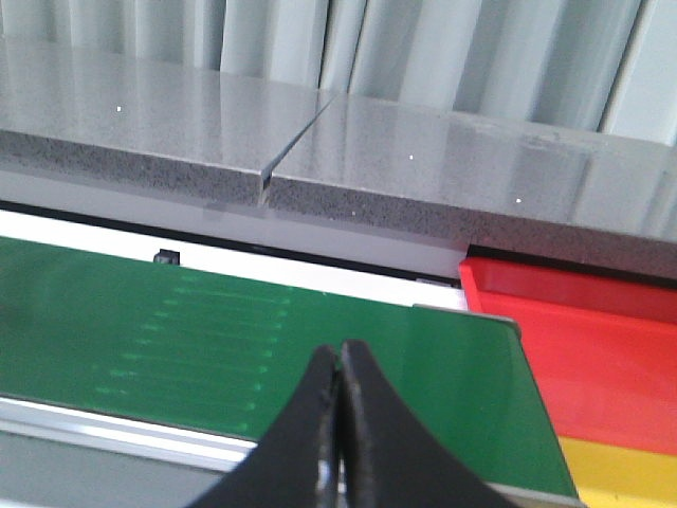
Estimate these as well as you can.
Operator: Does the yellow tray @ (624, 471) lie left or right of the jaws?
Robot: right
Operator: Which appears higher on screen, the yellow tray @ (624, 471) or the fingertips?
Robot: the fingertips
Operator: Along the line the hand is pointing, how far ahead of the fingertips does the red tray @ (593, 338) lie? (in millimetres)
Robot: 328
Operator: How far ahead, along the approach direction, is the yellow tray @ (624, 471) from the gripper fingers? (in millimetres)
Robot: 152
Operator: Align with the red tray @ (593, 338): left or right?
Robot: right
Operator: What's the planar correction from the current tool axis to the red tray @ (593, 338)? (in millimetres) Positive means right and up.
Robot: (242, -186)
